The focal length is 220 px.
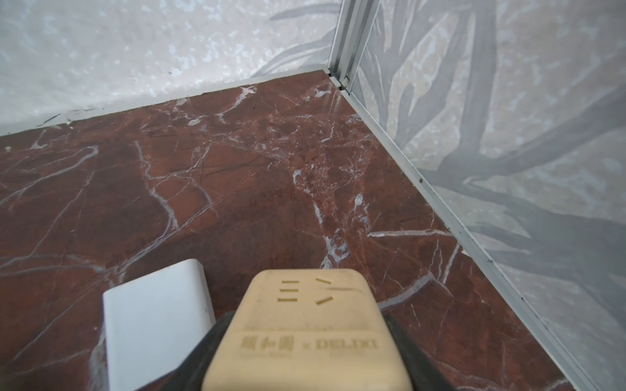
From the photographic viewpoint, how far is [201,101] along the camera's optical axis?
0.778 ft

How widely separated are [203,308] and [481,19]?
30.7cm

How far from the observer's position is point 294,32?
28.4cm

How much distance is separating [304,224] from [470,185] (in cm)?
20.1

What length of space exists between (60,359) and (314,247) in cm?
16.7

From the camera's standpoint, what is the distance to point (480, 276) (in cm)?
19.1

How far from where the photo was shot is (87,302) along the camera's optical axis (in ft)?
0.468

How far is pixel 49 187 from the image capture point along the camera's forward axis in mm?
172

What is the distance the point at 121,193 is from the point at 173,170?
0.041m

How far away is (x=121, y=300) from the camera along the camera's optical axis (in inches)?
4.80

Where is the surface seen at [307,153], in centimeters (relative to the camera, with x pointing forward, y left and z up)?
(22.6, -0.1, 4.1)

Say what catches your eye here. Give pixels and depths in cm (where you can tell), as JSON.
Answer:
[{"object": "cream plug block", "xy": [305, 355]}, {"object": "white block", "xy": [152, 321], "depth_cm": 12.0}]

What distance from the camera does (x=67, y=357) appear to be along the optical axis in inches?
5.08

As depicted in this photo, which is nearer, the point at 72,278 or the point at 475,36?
the point at 72,278

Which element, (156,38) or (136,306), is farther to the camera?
(156,38)

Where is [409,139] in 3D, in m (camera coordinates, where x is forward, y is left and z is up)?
(0.299, -0.140, 0.073)

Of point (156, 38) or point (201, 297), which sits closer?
point (201, 297)

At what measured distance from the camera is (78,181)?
0.178m
